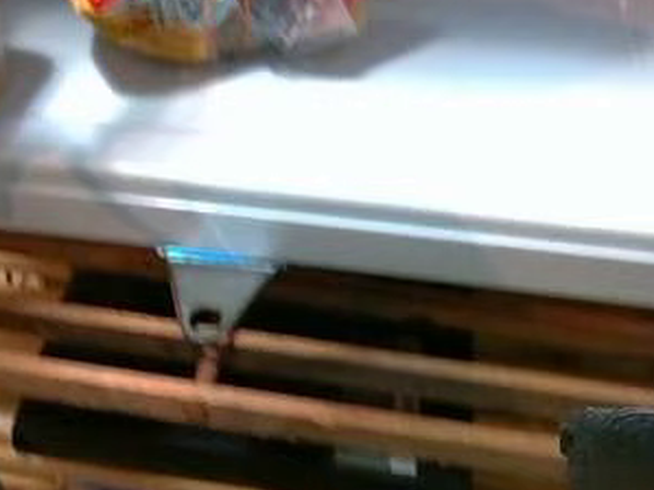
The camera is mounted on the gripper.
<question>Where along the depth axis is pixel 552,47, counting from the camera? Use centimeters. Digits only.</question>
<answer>40.8</answer>
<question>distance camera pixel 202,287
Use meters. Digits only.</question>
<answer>0.337</answer>
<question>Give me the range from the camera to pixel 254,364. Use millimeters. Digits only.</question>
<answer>328</answer>
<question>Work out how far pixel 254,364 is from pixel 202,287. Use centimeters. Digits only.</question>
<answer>3.6</answer>
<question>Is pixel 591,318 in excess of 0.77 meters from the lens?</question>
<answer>nope</answer>
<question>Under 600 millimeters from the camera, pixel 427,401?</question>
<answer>yep</answer>
